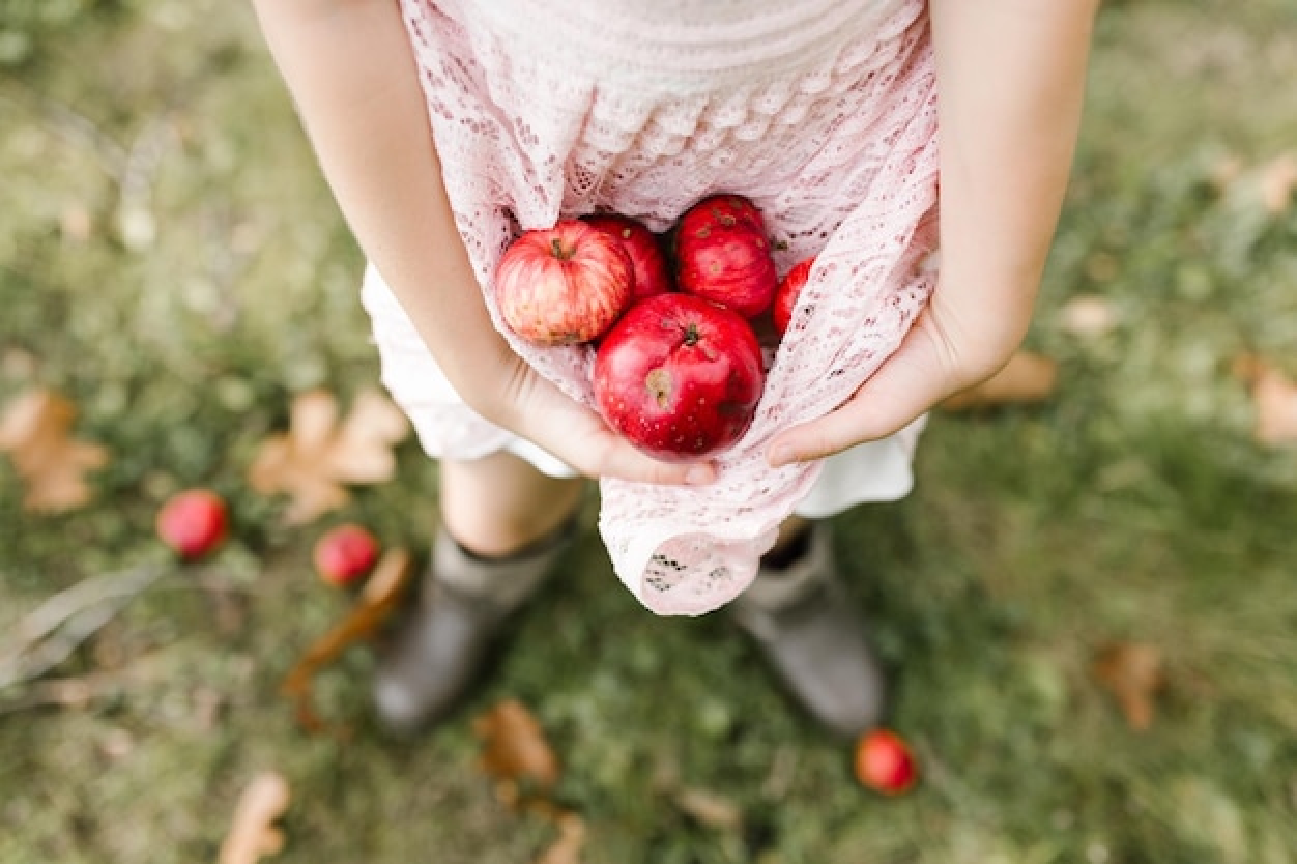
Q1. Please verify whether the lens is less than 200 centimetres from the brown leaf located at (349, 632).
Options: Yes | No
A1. Yes

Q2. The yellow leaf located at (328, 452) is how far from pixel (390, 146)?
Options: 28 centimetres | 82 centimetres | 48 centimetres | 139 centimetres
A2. 48 centimetres

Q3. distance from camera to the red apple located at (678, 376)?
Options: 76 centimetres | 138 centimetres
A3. 76 centimetres

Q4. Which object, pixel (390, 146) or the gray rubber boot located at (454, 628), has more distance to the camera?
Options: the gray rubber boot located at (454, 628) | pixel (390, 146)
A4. the gray rubber boot located at (454, 628)

